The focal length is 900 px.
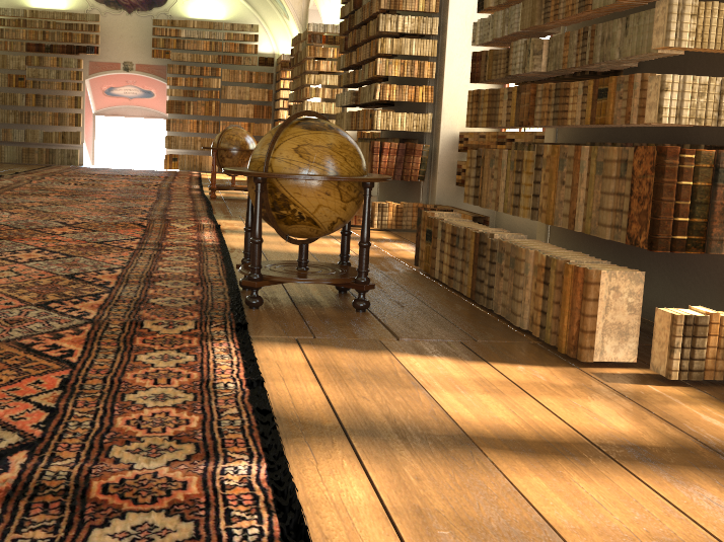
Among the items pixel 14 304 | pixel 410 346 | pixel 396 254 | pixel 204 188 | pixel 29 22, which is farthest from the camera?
pixel 29 22

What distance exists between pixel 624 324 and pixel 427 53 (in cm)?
817

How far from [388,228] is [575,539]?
386 inches

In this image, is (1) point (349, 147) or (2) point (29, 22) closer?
(1) point (349, 147)

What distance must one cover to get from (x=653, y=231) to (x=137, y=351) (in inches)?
116

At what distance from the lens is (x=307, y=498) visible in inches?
122

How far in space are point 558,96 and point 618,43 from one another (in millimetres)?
775

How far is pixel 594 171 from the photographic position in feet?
19.5

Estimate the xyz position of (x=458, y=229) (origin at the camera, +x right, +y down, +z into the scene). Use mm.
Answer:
(805, -349, 7578)

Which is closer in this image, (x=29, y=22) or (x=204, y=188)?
(x=204, y=188)

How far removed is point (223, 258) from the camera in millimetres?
8723

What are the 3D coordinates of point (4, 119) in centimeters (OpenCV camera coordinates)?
(-1128, -480, 2760)

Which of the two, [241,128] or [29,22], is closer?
[241,128]

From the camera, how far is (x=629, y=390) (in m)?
4.85

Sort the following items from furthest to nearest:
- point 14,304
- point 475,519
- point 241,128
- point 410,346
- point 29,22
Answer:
point 29,22 > point 241,128 > point 14,304 > point 410,346 > point 475,519

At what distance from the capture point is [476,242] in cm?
712

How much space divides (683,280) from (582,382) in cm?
194

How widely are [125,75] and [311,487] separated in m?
27.9

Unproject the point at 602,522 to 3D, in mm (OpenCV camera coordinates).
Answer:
(807, 846, 3114)

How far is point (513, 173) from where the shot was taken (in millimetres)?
7396

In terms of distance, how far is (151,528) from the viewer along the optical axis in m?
2.73

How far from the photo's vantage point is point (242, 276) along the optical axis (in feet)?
25.8

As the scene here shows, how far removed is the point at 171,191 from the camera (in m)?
18.1
